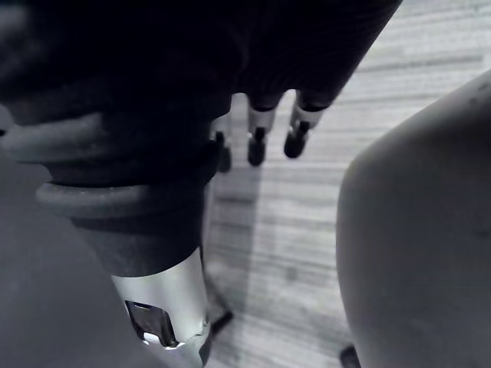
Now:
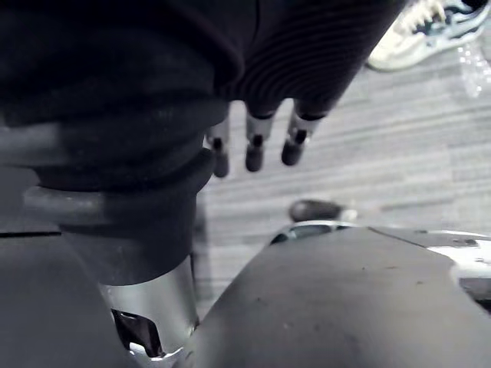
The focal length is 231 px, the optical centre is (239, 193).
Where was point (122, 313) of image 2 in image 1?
on the gripper
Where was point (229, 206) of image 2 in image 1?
[274, 191]
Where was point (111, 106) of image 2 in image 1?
on the gripper
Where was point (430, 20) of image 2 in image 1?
out of view
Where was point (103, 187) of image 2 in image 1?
on the gripper
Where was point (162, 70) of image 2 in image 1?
on the gripper
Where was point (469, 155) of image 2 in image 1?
out of view
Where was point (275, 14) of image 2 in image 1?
on the gripper
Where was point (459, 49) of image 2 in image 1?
out of view
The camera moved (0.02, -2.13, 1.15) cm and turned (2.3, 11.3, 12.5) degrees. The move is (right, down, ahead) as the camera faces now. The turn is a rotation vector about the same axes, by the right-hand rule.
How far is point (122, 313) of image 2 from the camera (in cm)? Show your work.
In image 1: it moves with the camera, so can't triangulate
Depth by eye ~ 7.0 cm
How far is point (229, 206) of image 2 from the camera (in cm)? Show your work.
In image 1: (274, 191)
Lens distortion: small
Corrected for the turn = (274, 191) rotated by (-2.3, -11.3, -12.5) degrees = (228, 198)
Shift in y = 198 - 206 = -8 px, too small to triangulate
Depth by eye ~ 61.6 cm
